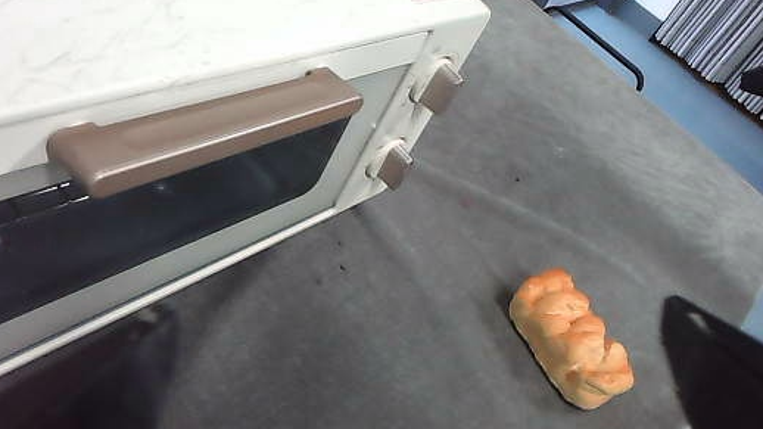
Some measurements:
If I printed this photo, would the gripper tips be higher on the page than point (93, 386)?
yes

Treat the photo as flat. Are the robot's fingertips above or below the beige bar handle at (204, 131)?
below

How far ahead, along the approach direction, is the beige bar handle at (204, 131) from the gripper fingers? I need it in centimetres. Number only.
14.0

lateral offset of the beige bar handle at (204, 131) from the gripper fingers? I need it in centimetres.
8.5 left

